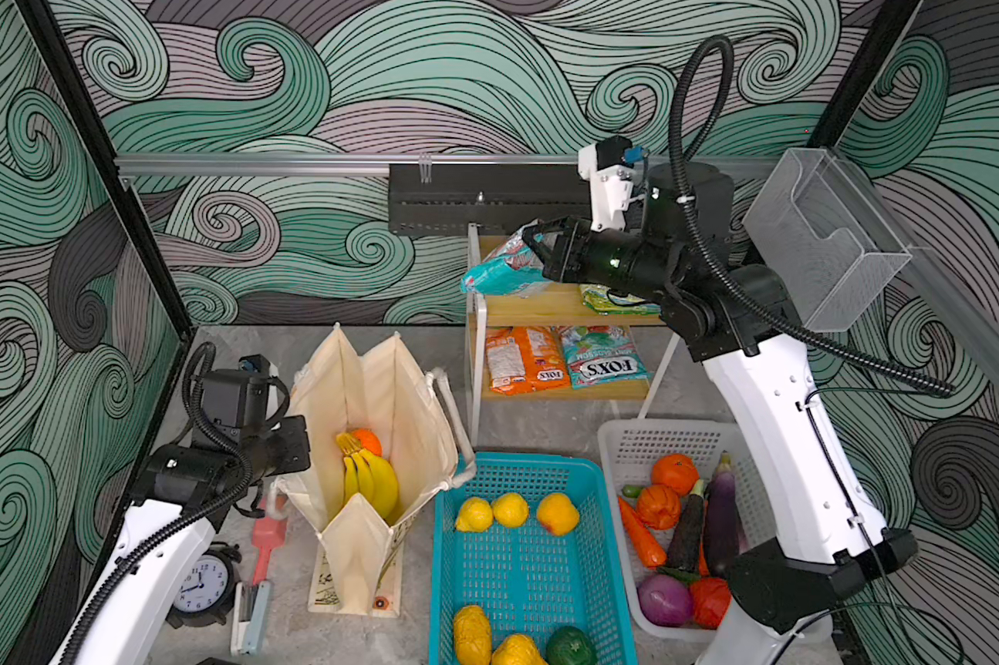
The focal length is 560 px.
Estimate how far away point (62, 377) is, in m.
0.871
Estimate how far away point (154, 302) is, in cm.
116.3
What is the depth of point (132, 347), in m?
1.071
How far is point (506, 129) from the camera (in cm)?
94.2
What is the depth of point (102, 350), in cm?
97.5
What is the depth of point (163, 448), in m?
0.519
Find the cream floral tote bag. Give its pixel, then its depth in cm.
(386, 431), 104.3 cm
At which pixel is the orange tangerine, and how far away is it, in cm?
(366, 438), 98.2 cm
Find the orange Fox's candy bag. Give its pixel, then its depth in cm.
(519, 360), 93.3 cm
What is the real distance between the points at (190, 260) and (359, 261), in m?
0.350
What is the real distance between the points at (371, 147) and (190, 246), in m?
0.436
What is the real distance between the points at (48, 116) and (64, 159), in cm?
6.3
